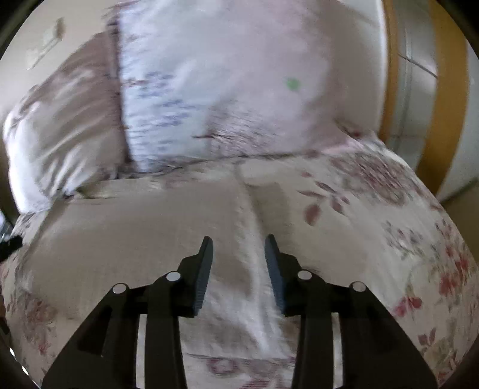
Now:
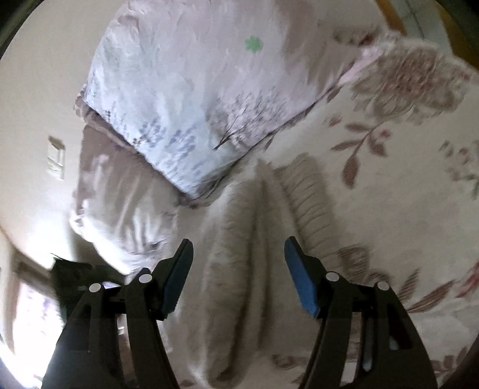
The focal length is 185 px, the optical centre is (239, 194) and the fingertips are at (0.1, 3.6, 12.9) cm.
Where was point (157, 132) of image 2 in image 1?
[158, 88]
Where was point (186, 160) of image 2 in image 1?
[162, 130]
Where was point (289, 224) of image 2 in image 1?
[259, 230]
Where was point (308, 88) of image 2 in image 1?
[300, 140]
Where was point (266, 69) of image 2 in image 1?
[286, 106]
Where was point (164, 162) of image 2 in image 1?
[138, 119]
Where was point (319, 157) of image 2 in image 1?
[287, 193]
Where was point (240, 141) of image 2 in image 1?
[221, 145]
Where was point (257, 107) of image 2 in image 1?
[257, 128]
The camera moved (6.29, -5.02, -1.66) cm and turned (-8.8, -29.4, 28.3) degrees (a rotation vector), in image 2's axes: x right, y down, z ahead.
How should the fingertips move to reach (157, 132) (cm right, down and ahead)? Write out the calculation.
In image 1: (158, 88)
Lens distortion: too large to triangulate
Estimated depth ≈ 27.8 cm
Right of the camera ≈ -13.8 cm
Down from the camera ≈ -10.5 cm
From the fingertips = (right, down, depth) − fingertips = (-13.8, -10.5, 27.8) − (0.1, 3.6, 12.9) = (-13.9, -14.1, 14.9) cm
Between the fingers? no
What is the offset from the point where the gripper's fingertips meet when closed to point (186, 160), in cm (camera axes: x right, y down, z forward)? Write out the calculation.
In image 1: (162, 130)
Lens distortion: too large to triangulate
Estimated depth ≈ 31.1 cm
Right of the camera ≈ -9.3 cm
Down from the camera ≈ -6.0 cm
From the fingertips = (right, down, depth) − fingertips = (-9.3, -6.0, 31.1) − (0.1, 3.6, 12.9) = (-9.4, -9.6, 18.2) cm
Between the fingers? no
